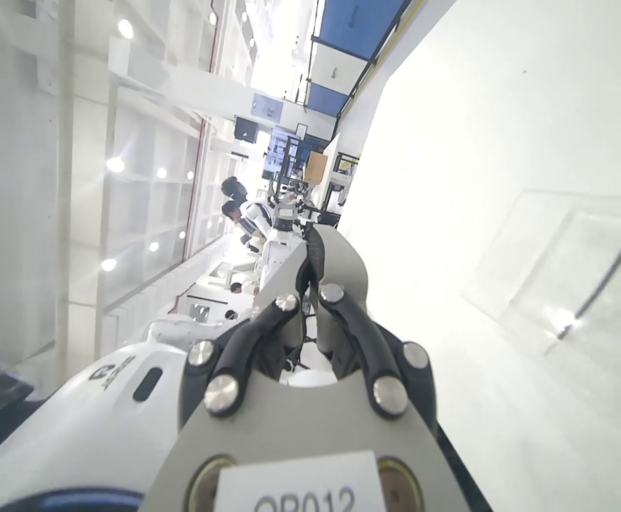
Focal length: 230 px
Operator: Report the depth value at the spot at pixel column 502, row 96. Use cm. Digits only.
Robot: 24.9
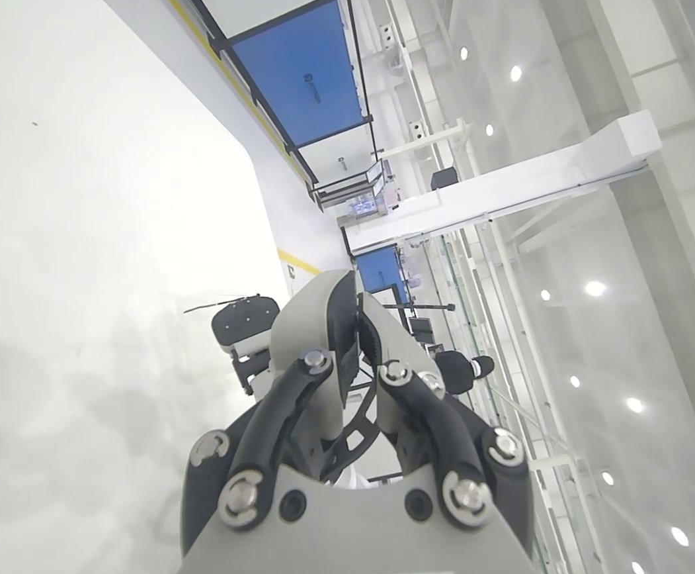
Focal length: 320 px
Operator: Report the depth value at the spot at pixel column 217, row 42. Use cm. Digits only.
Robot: 197.8
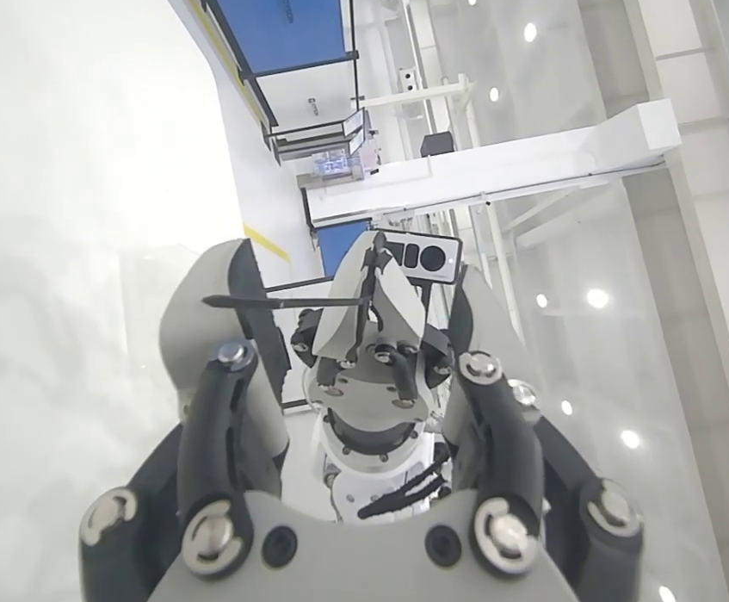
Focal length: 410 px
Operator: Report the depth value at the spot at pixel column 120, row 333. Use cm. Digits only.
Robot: 28.8
